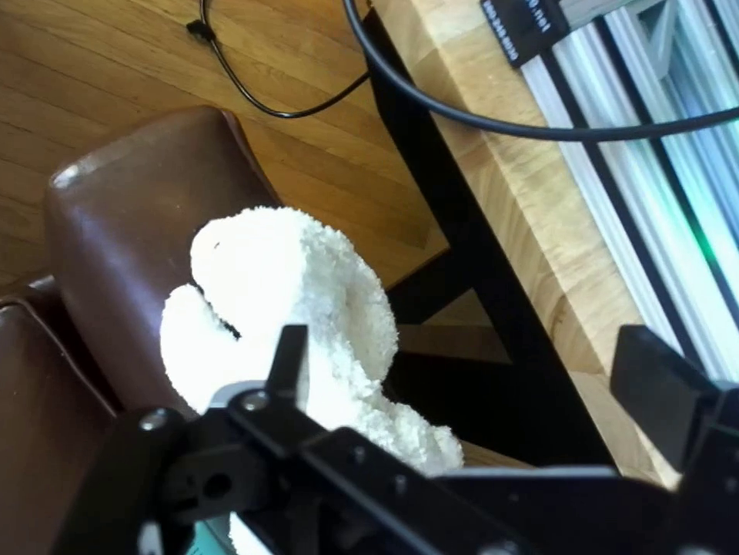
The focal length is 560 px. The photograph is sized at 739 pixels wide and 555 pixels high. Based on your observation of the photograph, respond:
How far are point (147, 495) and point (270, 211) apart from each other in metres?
0.181

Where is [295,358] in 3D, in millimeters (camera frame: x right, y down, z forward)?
(-18, 19, 133)

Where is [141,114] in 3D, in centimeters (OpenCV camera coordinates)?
(-36.6, -26.1, 89.4)

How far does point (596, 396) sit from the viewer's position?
1.005ft

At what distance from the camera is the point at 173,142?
0.960 feet

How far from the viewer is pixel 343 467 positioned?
8.7 centimetres

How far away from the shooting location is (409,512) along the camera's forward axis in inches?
3.05

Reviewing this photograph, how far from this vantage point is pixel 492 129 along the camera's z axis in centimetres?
26.4

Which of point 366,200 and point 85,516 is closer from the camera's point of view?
point 85,516

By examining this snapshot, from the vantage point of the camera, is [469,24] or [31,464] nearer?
[469,24]

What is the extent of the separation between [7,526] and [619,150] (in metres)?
0.464

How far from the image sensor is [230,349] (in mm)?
259

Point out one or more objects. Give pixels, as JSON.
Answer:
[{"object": "black cable", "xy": [547, 132]}, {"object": "book", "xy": [204, 541]}]

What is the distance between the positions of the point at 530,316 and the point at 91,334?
0.830 ft

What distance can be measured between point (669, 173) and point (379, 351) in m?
0.159

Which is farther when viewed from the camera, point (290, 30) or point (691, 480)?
point (290, 30)

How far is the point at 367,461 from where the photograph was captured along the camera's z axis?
89 millimetres

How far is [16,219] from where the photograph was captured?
82.8cm
